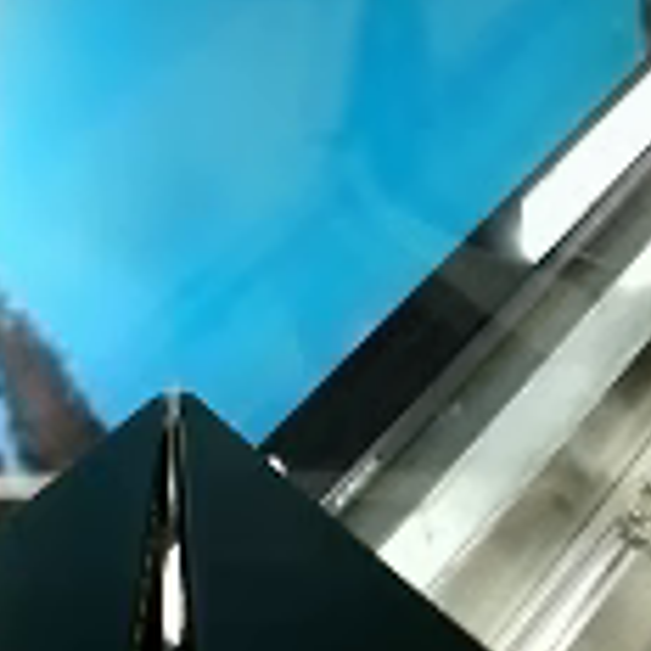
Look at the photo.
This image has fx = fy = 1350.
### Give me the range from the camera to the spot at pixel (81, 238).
About 0.450 metres

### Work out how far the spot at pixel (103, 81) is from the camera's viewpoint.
About 0.445 metres

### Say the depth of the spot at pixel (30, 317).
About 0.440 metres

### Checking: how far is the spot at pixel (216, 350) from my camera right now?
About 0.504 metres

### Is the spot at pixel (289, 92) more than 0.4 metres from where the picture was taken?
Yep

